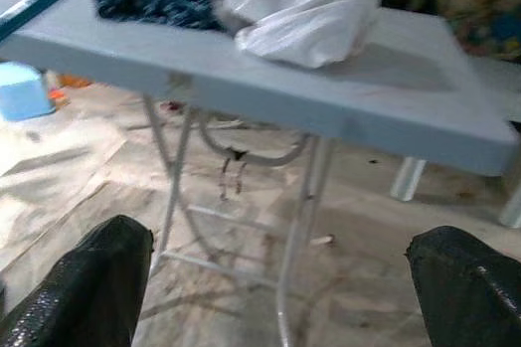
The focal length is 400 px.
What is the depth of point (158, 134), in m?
0.88
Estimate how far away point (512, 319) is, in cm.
6.4
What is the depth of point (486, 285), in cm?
7.0
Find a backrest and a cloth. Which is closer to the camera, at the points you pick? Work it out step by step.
Backrest: at (495, 322), depth ≈ 6.7 cm
Cloth: at (190, 11), depth ≈ 58.2 cm
Compare the depths: 6.7 < 58.2
Closer: backrest
